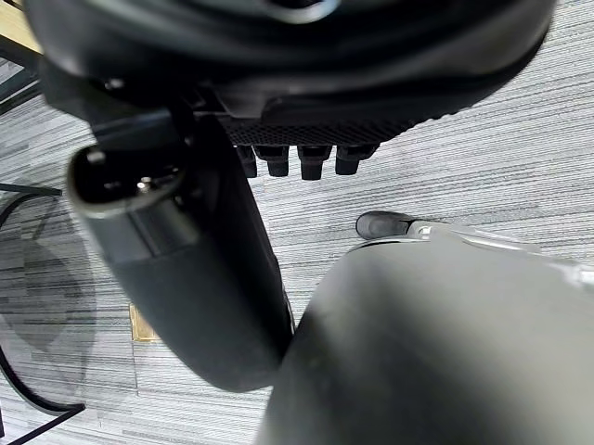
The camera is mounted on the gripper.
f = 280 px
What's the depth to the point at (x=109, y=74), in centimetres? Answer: around 4.9 centimetres
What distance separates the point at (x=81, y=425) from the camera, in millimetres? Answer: around 893 millimetres
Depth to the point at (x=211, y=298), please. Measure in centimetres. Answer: around 6.7 centimetres
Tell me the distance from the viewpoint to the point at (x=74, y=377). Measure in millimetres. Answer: around 901 millimetres
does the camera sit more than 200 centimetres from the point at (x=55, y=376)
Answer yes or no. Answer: no
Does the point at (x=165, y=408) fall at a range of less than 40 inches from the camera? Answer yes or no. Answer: yes
